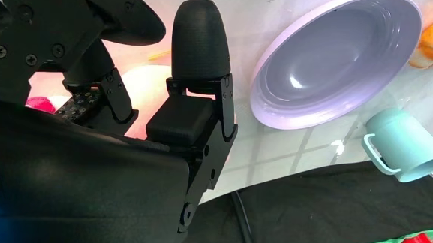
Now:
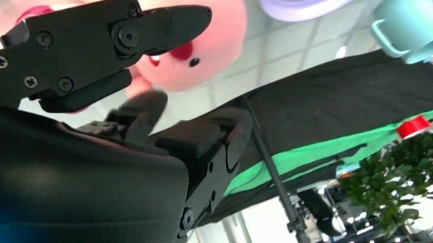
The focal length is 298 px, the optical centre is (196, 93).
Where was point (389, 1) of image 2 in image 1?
[379, 118]
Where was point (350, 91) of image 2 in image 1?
[346, 196]
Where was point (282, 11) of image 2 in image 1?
[274, 119]
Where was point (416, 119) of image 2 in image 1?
[418, 237]
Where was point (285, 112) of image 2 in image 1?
[278, 213]
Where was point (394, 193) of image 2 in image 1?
out of view
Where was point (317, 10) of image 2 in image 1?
[308, 121]
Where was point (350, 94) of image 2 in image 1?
[346, 200]
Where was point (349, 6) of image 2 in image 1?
[341, 118]
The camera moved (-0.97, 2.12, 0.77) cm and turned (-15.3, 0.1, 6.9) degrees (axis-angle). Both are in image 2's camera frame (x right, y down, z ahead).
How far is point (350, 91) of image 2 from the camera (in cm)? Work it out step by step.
In image 1: (346, 196)
Lens distortion: small
Corrected for the turn = (346, 196) rotated by (15.3, -0.1, -6.9) degrees = (345, 95)
Parallax in x = 345 - 350 = -5 px, too small to triangulate
Estimated depth ~ 96.0 cm
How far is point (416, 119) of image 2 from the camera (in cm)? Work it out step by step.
In image 1: (418, 237)
Lens distortion: small
Corrected for the turn = (418, 237) rotated by (15.3, -0.1, -6.9) degrees = (411, 124)
Parallax in x = 411 - 416 = -5 px, too small to triangulate
Estimated depth ~ 94.1 cm
